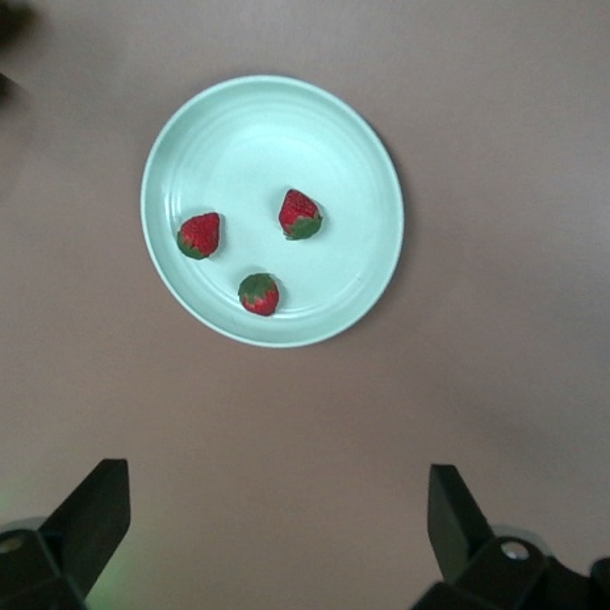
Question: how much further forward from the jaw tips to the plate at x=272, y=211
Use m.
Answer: 0.238 meters

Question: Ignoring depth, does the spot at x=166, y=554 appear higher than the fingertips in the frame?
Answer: No

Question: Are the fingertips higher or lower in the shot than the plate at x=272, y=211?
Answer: Lower

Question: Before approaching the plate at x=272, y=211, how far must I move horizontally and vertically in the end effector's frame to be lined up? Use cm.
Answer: Left by 2.0 centimeters and up by 11.0 centimeters

